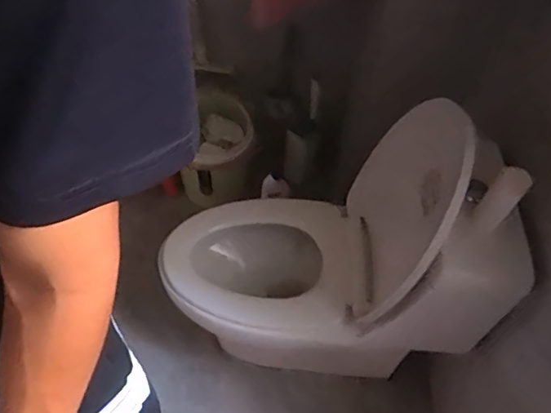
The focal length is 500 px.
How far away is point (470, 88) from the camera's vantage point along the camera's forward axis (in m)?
1.066

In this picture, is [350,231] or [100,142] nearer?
[100,142]

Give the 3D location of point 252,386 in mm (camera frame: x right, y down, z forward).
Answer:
(-59, 468, 1304)

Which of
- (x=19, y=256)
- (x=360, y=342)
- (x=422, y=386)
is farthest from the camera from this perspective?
(x=422, y=386)

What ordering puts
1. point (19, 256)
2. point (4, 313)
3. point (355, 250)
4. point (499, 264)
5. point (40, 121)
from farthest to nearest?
point (355, 250) → point (499, 264) → point (4, 313) → point (19, 256) → point (40, 121)

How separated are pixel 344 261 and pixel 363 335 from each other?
181 mm

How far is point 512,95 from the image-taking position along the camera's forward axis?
0.974m

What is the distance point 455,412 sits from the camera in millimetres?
1145

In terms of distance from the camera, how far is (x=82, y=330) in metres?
0.329

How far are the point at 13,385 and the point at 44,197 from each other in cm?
16.2

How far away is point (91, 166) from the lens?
0.848 feet

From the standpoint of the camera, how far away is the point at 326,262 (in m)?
1.153

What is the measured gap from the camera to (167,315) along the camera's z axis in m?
1.403

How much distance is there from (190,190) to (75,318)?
52.30 inches

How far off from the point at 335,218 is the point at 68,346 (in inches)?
35.24

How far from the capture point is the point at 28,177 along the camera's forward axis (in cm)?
25.4

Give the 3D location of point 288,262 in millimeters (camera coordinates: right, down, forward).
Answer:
(31, 131, 1171)

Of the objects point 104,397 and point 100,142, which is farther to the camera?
point 104,397

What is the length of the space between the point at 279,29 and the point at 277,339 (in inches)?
35.53

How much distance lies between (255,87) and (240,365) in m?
0.789

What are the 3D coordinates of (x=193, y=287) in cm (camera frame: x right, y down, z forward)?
(-17.7, 17.4, 107.6)

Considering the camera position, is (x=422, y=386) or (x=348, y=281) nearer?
(x=348, y=281)

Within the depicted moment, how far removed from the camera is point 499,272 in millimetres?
809
